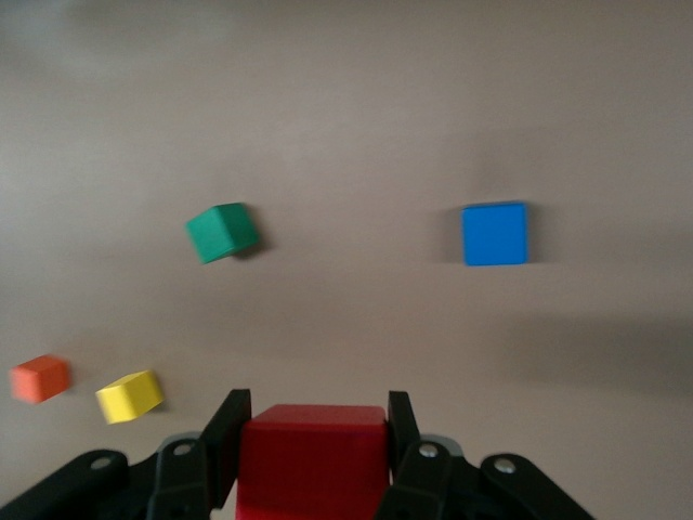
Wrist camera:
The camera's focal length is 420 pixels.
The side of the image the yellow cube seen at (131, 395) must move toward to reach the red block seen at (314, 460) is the right.
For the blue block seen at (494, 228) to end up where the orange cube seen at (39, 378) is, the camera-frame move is 0.582 metres left, 0.202 metres down and 0.280 metres forward.
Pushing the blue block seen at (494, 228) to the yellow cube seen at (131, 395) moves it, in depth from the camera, farther
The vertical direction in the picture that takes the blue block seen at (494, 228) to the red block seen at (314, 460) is down.
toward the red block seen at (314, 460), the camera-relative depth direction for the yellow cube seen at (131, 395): closer
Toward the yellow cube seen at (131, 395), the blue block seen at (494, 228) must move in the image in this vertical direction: down.
